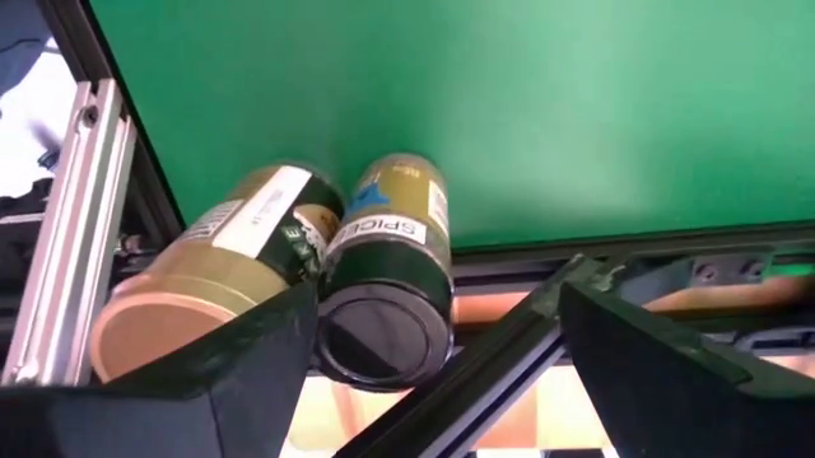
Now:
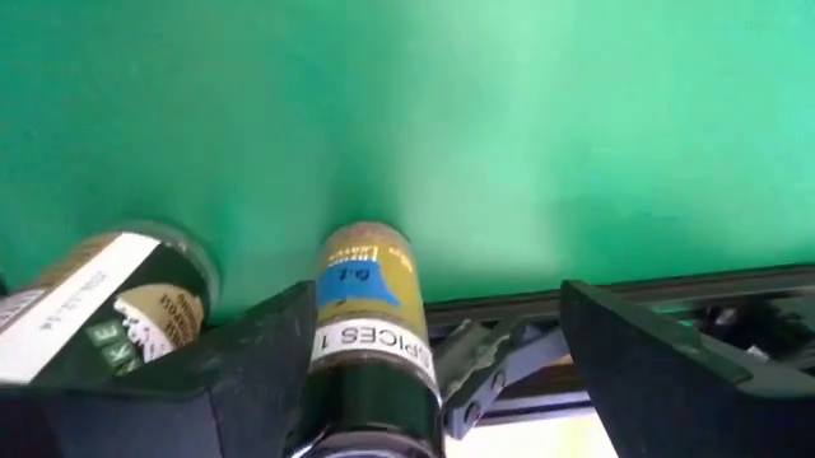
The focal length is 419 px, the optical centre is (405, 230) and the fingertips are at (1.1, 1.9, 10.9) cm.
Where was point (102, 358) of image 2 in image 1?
[294, 251]
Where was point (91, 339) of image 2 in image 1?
[285, 235]
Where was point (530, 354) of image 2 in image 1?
[643, 284]
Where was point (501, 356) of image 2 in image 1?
[617, 283]
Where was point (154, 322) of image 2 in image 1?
[320, 233]
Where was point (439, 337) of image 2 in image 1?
[550, 270]
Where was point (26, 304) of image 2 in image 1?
[234, 208]
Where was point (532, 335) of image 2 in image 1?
[643, 268]
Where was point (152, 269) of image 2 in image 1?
[311, 193]
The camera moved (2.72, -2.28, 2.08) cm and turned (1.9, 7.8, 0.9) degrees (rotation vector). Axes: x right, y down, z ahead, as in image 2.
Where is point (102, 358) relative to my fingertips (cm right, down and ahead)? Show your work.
Same point in image 1: (294, 251)
Lens distortion: small
Without the rotation = (294, 251) rotated by (-1.9, -7.8, -0.9) degrees = (230, 269)
Parallax in x = 230 − 102 = 128 px
Pixels from centre = 230 − 405 = -175 px
Depth = (focal length × move right − pixels from centre × move ahead) / parallax = (419 × 2.72 − (-175) × 2.08) / 128 = (1139.68 − (-364)) / 128 = 1503.68 / 128 = 11.7 cm
Right of the camera = (x − centre x) × depth / focal length = (102 − 405) × 11.7 / 419 = -8.5 cm
Down from the camera = (y − centre y) × depth / focal length = (358 − 230) × 11.7 / 419 = 3.6 cm
From the fingertips = (right, down, depth) − fingertips = (-8.5, 3.6, 11.7) − (1.1, 1.9, 10.9) = (-9.6, 1.7, 0.8) cm
Between the fingers? no
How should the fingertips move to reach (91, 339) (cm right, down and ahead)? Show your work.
Same point in image 1: (285, 235)
Lens distortion: small
Without the rotation = (285, 235) rotated by (-1.9, -7.8, -0.9) degrees = (220, 252)
Parallax in x = 220 − 91 = 129 px
Pixels from centre = 220 − 405 = -185 px
Depth = (focal length × move right − pixels from centre × move ahead) / parallax = (419 × 2.72 − (-185) × 2.08) / 129 = (1139.68 − (-384.8)) / 129 = 1524.48 / 129 = 11.8 cm
Right of the camera ≈ -9.0 cm
Down from the camera ≈ 3.1 cm
From the fingertips = (right, down, depth) − fingertips = (-9.0, 3.1, 11.8) − (1.1, 1.9, 10.9) = (-10.1, 1.2, 0.9) cm
Between the fingers? no
